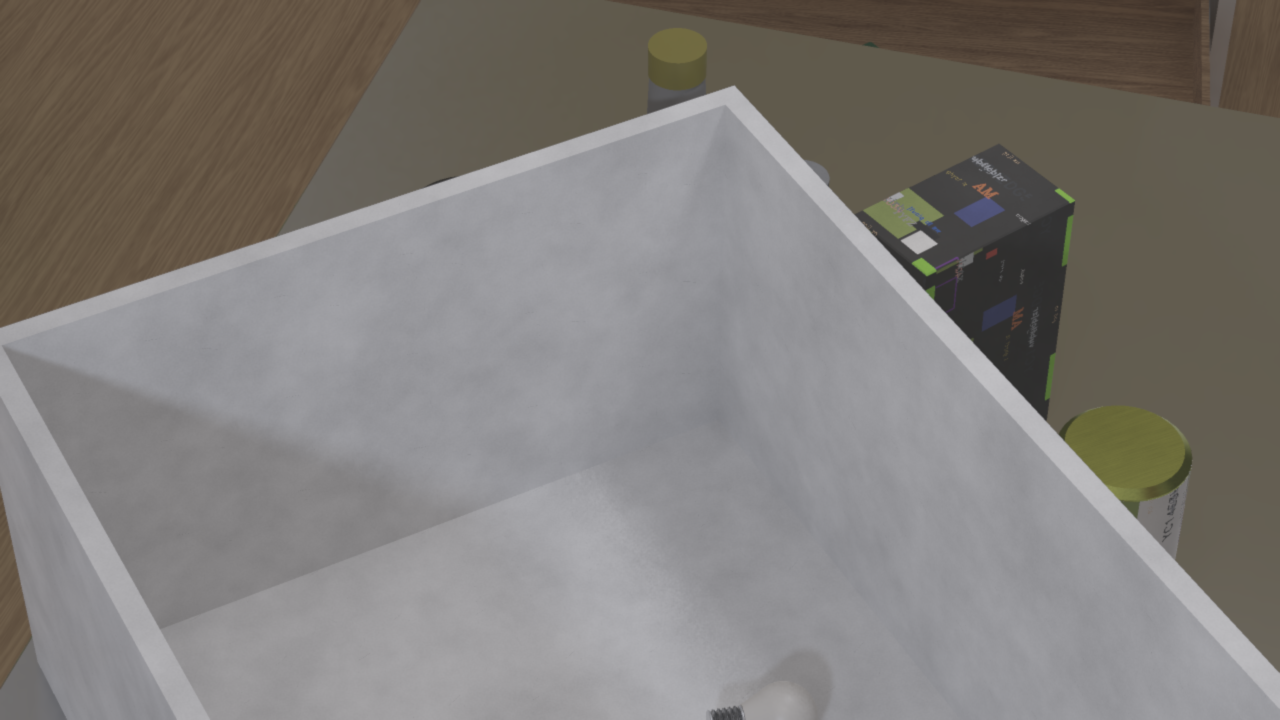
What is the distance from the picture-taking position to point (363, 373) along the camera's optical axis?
4.710 ft

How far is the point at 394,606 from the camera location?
1488mm

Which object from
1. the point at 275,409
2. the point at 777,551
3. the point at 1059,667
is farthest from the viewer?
the point at 777,551

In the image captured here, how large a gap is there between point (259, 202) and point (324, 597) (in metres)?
1.623

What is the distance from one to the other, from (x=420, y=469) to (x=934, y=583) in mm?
277

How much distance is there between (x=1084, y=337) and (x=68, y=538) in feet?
2.113

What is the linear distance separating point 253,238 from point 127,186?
0.548ft

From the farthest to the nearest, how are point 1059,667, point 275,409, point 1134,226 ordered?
point 1134,226 > point 275,409 > point 1059,667

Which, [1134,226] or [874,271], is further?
[1134,226]

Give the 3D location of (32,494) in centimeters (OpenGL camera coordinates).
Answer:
(-27.2, -6.0, -129.7)

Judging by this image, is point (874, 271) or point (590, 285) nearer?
point (874, 271)

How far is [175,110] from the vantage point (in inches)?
125.58

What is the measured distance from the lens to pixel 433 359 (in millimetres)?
1453

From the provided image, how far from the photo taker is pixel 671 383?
155.3cm

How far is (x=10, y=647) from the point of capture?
102.63 inches

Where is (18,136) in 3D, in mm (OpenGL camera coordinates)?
(-677, 244, -3156)

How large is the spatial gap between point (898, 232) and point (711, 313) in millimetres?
121

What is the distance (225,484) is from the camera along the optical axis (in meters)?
1.436

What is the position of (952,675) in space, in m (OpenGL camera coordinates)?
(0.154, -0.155, -1.423)

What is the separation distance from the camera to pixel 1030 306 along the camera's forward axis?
4.979 ft

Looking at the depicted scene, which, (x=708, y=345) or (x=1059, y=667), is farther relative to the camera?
(x=708, y=345)

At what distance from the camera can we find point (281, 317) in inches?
54.56

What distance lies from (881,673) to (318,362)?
0.322 m
